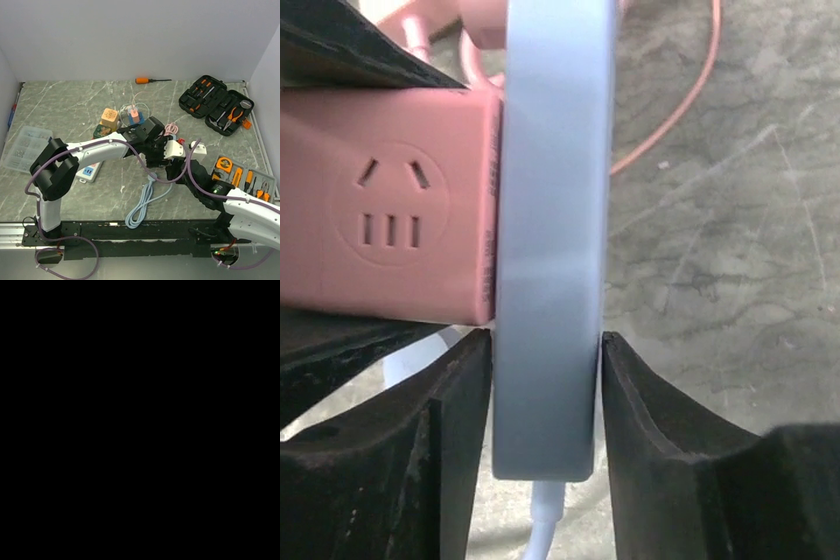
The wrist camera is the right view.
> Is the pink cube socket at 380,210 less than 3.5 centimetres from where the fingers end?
no
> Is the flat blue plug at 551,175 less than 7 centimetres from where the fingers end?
yes
